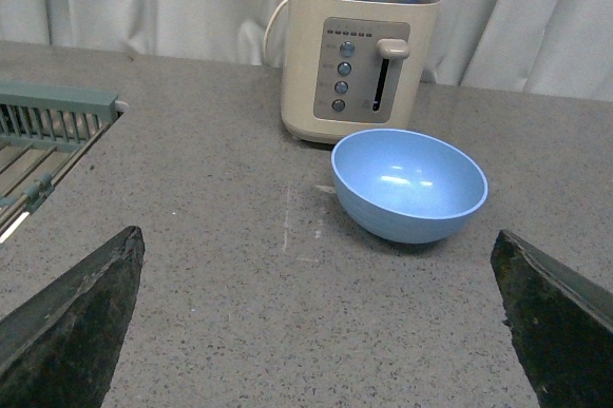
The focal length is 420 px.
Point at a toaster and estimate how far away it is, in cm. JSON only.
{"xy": [363, 11], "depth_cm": 40.2}
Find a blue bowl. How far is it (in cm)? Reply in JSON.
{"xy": [413, 189], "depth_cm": 42.7}
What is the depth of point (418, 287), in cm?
33.4
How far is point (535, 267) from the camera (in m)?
0.083
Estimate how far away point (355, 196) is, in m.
0.339
